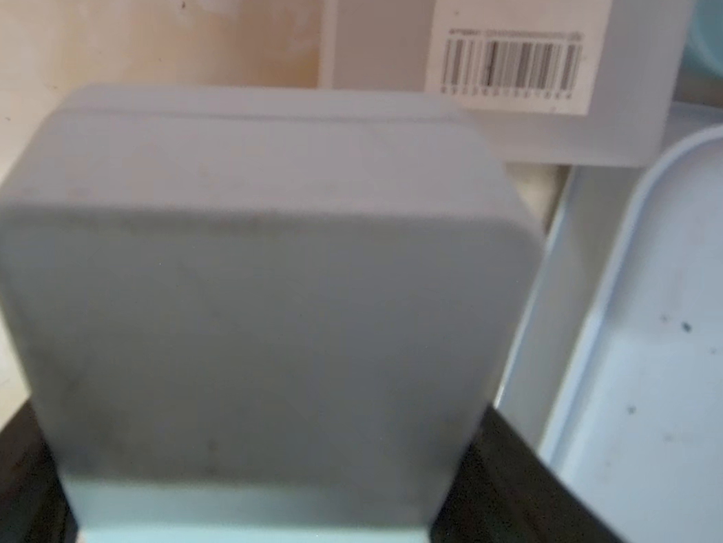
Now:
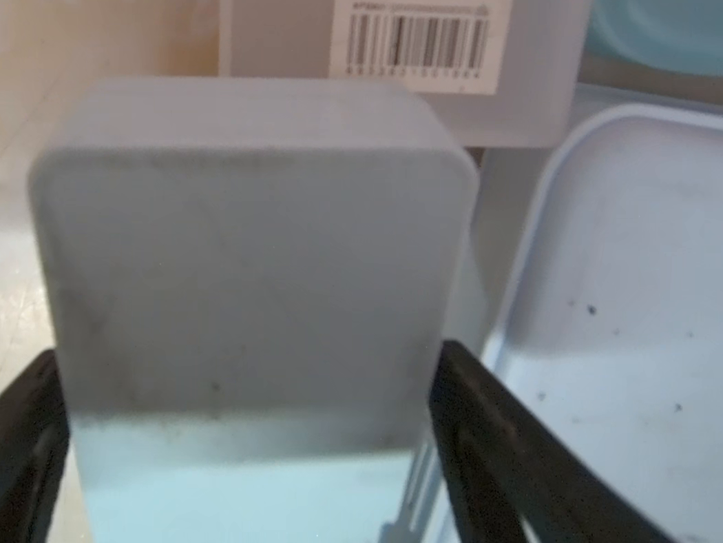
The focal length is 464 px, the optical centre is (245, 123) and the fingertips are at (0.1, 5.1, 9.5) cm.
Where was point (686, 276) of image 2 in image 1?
out of view
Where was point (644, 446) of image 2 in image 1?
out of view
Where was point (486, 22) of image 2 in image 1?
[579, 47]
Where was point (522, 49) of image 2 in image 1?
[617, 71]
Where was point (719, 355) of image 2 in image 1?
out of view
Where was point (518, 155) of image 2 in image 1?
[610, 169]
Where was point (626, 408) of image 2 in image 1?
out of view
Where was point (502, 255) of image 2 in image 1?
[598, 253]
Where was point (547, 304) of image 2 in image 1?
[637, 316]
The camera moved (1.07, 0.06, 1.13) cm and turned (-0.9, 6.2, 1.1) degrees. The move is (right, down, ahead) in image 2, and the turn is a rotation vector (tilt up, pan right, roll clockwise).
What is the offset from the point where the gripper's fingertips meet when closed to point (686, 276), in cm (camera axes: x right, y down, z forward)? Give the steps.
Match in image 1: out of view, so can't triangulate
Depth ~ 9.6 cm
Right of the camera ~ 9.2 cm
Down from the camera ~ 3.0 cm
From the fingertips = (right, down, depth) - fingertips = (9.2, 3.0, 9.6) - (0.1, 5.1, 9.5) = (9.1, -2.1, 0.1) cm
If I closed now, would that point be between the fingertips? no
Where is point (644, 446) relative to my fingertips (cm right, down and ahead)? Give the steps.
Match in image 1: out of view, so can't triangulate
Depth ~ 10.5 cm
Right of the camera ~ 9.1 cm
Down from the camera ~ 6.8 cm
From the fingertips = (right, down, depth) - fingertips = (9.1, 6.8, 10.5) - (0.1, 5.1, 9.5) = (9.0, 1.7, 1.0) cm
If I closed now, would that point be between the fingertips? no
